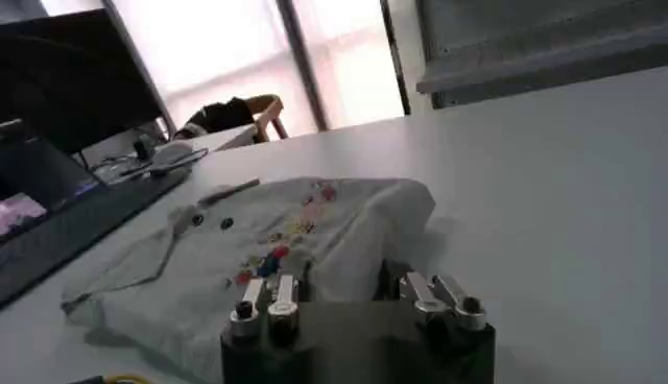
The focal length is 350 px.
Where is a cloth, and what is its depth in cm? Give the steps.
Position in the image: (161, 295)
Endpoints: (127, 336), (406, 180)
Size in pixels = sqrt((406 - 127)**2 + (336 - 180)**2) = 320 px
Physical size ~ 23.8 cm
Distance from the camera = focal length * physical size / size in pixels = 350 * 23.8 / 320 = 26.0 cm
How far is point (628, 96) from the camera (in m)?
0.374
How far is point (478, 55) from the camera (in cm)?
110.8
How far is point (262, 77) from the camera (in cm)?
200.3
